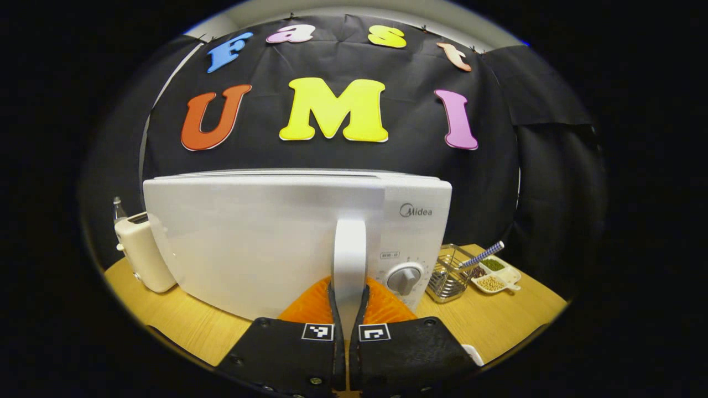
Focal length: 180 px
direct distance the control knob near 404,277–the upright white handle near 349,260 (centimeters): 9.0
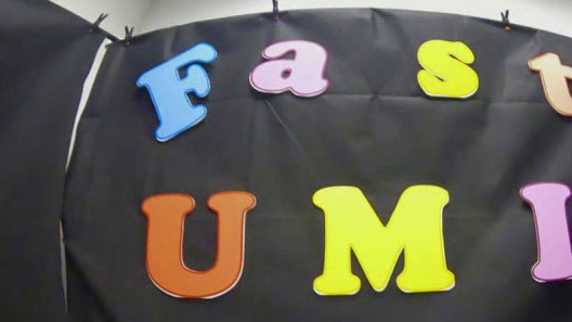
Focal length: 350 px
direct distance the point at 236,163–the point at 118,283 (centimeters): 48.9
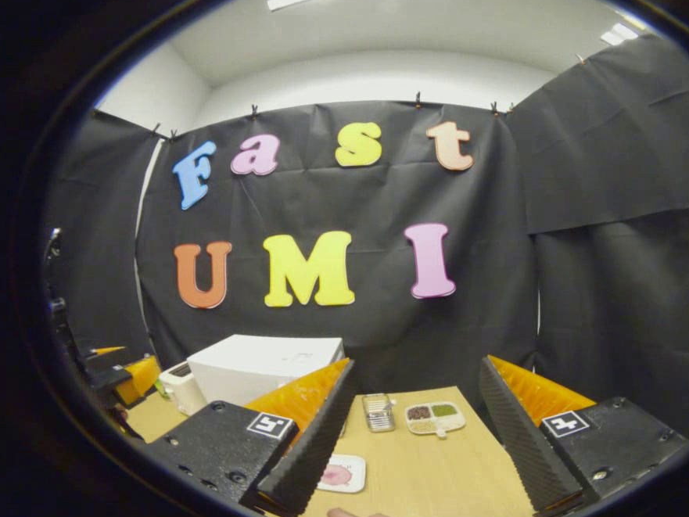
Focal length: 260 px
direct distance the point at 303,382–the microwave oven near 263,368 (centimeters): 50.9
